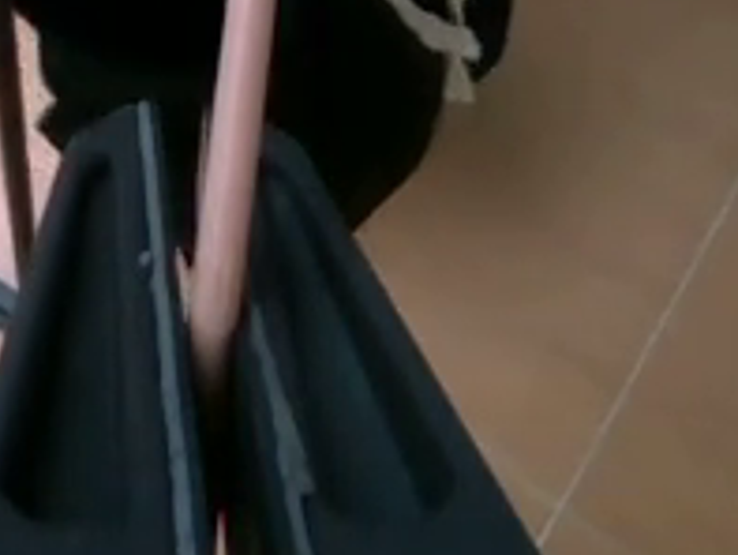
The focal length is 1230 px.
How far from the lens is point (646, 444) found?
1340mm

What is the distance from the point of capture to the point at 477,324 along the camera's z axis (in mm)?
1359

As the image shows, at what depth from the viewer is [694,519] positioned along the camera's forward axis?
1.318 metres

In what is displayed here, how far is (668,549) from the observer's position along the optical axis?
4.254 feet

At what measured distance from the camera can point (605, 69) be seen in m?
1.548

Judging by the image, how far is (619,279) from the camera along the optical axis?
4.658ft
